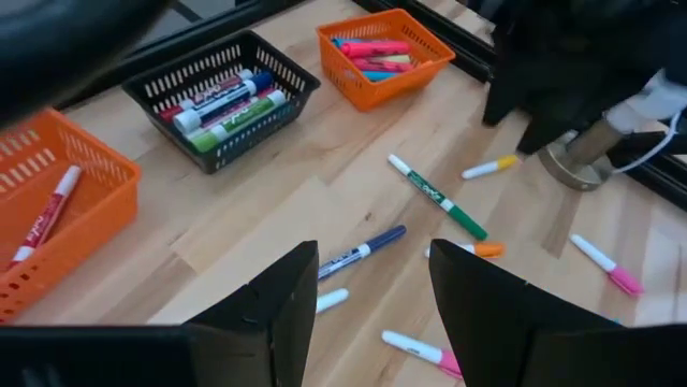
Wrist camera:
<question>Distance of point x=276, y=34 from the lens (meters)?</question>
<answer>0.484 m</answer>
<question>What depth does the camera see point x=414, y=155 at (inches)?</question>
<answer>16.4 in</answer>
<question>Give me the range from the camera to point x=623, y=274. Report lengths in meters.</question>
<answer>0.373 m</answer>
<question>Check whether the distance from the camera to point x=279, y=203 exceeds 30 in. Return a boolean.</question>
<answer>false</answer>
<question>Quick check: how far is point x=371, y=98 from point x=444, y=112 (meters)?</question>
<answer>0.119 m</answer>
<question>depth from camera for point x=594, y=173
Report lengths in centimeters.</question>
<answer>44.8 cm</answer>
